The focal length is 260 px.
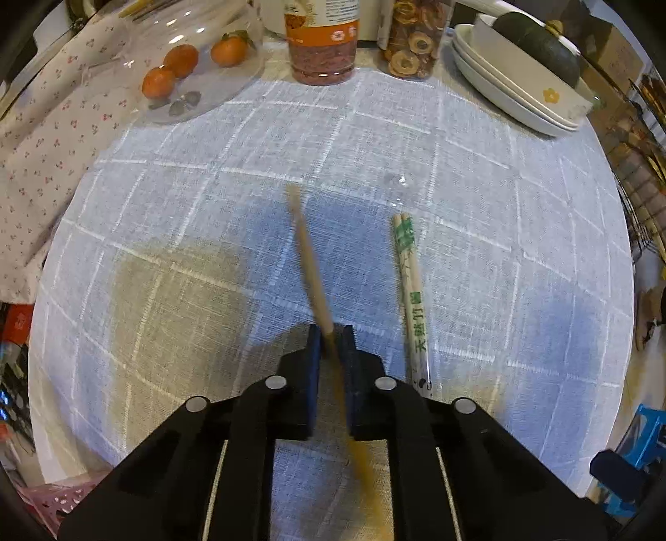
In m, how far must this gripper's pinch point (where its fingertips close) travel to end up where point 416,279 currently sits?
0.054

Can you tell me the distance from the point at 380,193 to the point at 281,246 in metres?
0.066

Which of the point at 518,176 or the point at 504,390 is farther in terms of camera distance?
the point at 518,176

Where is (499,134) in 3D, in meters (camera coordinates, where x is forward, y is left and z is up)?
(0.165, -0.145, 0.120)

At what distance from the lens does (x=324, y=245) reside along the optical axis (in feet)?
0.450

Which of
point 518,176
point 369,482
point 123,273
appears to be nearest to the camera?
point 369,482

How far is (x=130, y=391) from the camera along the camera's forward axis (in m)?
0.112

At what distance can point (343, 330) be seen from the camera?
126 mm

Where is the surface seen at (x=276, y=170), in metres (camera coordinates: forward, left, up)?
(0.149, 0.035, 0.063)

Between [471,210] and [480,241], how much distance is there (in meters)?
0.022

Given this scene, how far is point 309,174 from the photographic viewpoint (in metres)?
0.148

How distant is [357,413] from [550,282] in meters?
0.164

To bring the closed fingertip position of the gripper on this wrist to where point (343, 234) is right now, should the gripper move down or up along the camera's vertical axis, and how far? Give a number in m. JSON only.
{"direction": "up", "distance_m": 0.055}

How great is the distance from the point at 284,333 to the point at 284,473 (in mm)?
81

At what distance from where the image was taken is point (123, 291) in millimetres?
128

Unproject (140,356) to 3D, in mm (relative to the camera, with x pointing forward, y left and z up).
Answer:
(118, 118, -52)

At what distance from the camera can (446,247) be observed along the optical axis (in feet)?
0.452

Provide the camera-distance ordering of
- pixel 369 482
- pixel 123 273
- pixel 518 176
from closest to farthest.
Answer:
1. pixel 369 482
2. pixel 123 273
3. pixel 518 176

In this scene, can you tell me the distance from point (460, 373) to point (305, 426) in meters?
0.096

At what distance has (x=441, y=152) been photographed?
155mm

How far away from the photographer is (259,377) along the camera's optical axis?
0.391 ft

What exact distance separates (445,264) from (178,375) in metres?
0.164

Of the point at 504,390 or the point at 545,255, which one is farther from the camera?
the point at 545,255

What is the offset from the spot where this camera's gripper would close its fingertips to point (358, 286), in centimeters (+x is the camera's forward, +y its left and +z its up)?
(0.1, -1.3, 2.8)

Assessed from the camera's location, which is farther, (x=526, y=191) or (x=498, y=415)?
(x=526, y=191)

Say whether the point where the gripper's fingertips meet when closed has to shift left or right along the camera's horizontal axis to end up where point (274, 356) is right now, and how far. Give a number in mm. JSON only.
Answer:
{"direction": "left", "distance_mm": 29}

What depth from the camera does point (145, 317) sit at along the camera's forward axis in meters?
0.125
